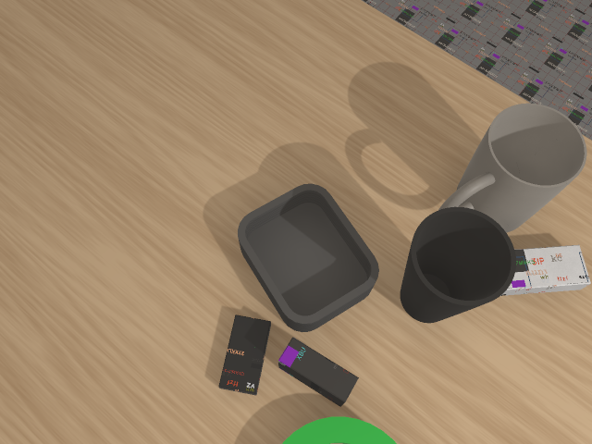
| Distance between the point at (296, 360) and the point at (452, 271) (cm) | 15 |
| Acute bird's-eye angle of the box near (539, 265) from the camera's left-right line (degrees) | 5 |
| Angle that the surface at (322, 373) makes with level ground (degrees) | 0 |
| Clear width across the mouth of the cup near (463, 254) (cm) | 6 |
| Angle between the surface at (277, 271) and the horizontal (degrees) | 0 |
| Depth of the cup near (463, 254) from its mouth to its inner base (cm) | 10 |
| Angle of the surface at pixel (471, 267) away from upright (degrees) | 7 |
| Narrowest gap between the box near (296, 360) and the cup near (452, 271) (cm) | 7 |
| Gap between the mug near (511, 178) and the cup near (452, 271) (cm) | 2 |
